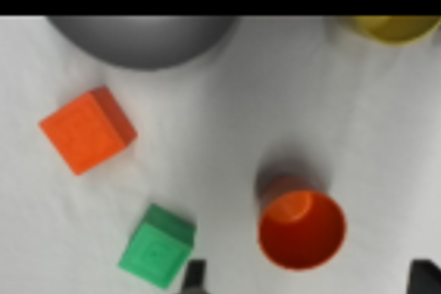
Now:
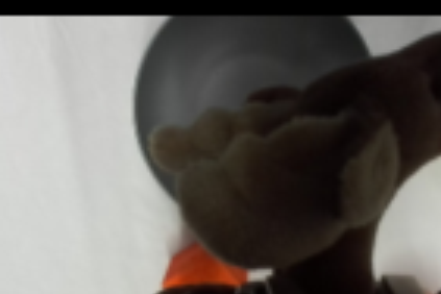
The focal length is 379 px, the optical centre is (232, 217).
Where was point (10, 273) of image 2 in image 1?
out of view
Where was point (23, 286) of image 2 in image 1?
out of view
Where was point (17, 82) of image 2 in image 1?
out of view
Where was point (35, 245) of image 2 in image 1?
out of view
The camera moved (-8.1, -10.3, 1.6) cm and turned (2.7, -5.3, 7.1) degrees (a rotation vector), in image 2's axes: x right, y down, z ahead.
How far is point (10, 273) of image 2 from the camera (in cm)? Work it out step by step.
Same point in image 1: out of view, so can't triangulate
Estimated depth ≈ 37.8 cm
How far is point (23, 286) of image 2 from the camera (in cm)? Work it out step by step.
Same point in image 1: out of view, so can't triangulate
Estimated depth ≈ 38.2 cm
